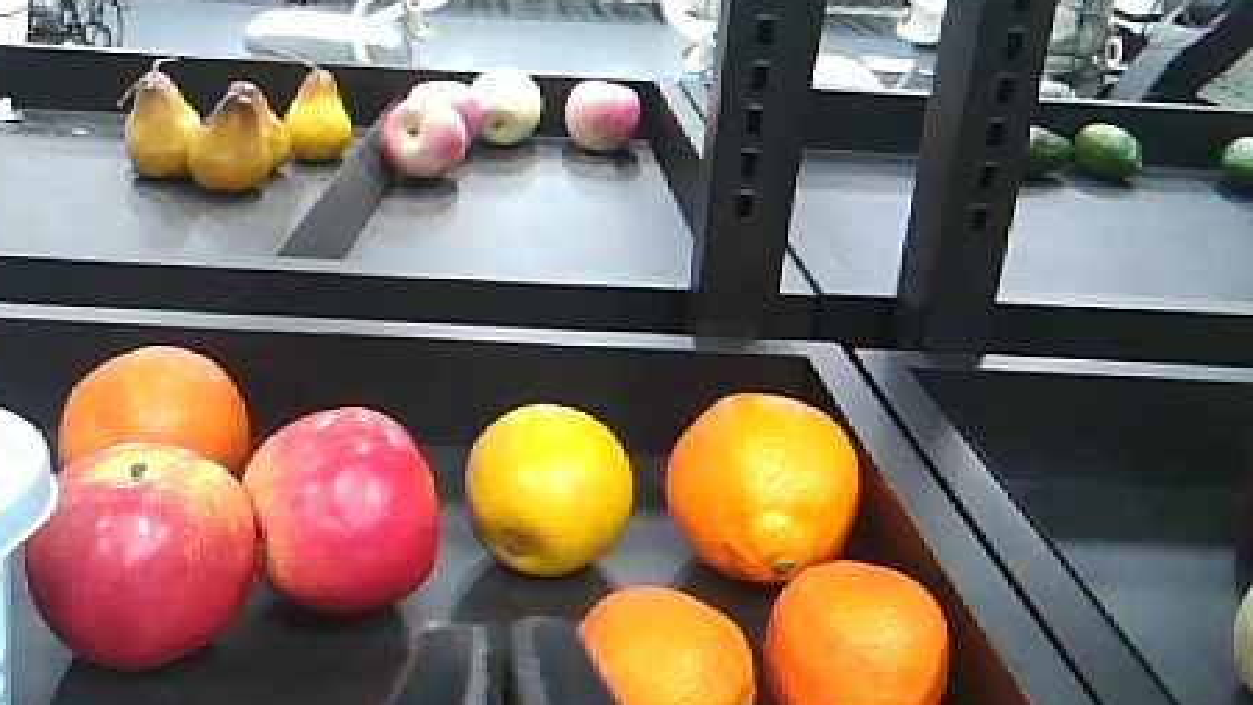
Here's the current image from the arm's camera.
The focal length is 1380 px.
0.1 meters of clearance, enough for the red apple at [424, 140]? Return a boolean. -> true
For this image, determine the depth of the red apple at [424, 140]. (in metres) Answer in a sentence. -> I'd estimate 1.26 meters.
